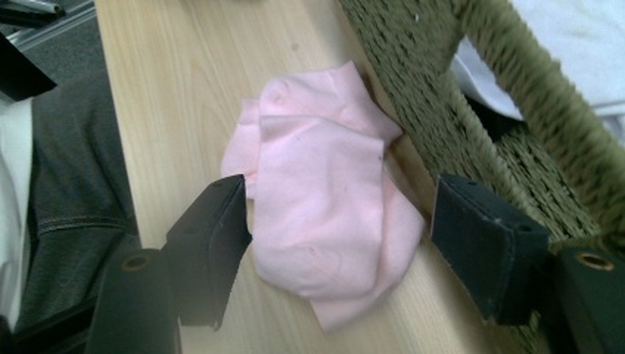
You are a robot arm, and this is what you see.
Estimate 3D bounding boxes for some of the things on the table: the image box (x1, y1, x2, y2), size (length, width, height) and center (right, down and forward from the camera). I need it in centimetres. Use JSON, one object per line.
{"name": "pink cloth", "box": [223, 62, 423, 330], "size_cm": [15.9, 11.1, 3.0], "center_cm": [0.6, 0.2, 19.9]}

